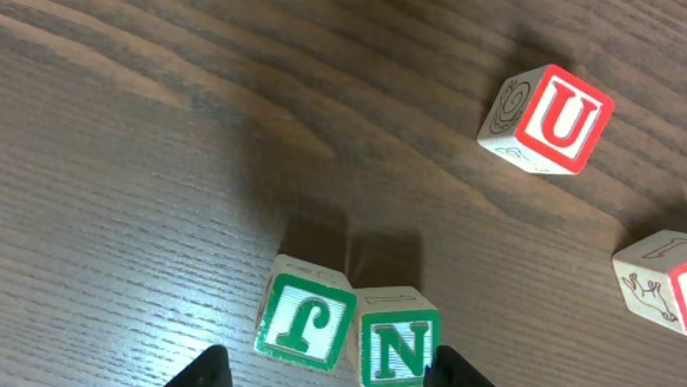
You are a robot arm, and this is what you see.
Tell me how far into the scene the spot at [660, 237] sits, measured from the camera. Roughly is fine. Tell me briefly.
20 centimetres from the camera.
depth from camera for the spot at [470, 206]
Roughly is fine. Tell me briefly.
The camera is 19 centimetres from the spot at [470, 206].
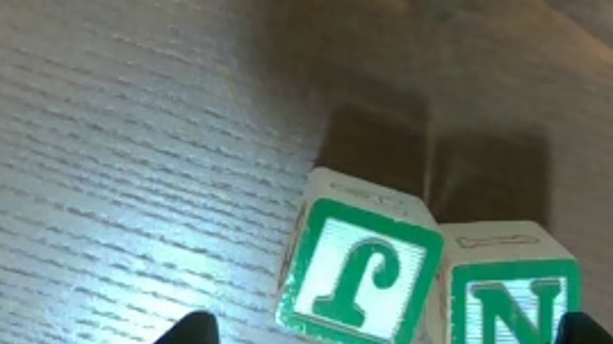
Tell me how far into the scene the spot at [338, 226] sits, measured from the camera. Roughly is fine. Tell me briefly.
16 centimetres from the camera.
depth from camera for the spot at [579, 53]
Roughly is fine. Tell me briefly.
The camera is 18 centimetres from the spot at [579, 53].
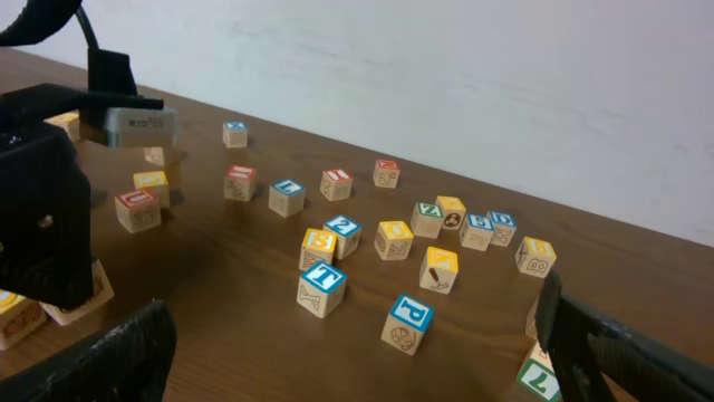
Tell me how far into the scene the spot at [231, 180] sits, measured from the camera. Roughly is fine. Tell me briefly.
42 centimetres from the camera.
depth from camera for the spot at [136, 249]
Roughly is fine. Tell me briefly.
The camera is 34 centimetres from the spot at [136, 249].
